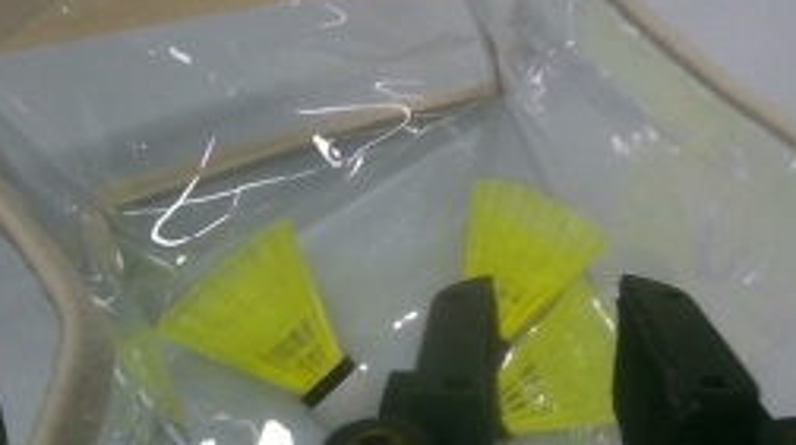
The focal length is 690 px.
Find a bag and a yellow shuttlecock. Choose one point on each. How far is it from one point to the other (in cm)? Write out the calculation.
Bag: at (263, 112), depth ≈ 32.0 cm
Yellow shuttlecock: at (532, 247), depth ≈ 29.2 cm
Offset in the image plane ≈ 14.0 cm
Depth offset = 32.0 − 29.2 = 2.8 cm
Total distance = √(offset in the image plane² + depth offset²) = √(14.0² + 2.8²) = 14.3 cm
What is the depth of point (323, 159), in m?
0.32
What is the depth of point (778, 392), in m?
0.33
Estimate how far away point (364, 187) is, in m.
0.32
